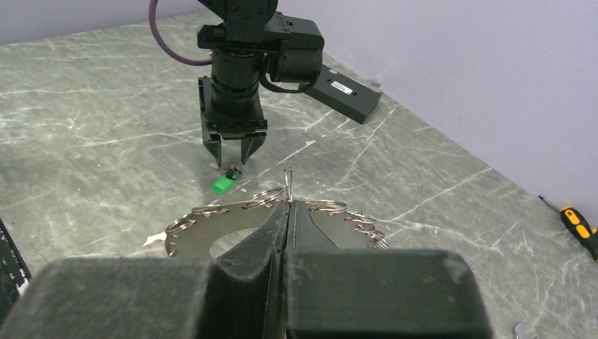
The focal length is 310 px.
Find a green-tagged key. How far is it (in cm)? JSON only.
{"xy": [223, 183], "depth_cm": 45.6}
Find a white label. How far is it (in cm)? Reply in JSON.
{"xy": [337, 85], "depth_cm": 66.8}
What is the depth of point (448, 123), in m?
0.674
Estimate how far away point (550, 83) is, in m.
0.524
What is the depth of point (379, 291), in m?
0.031
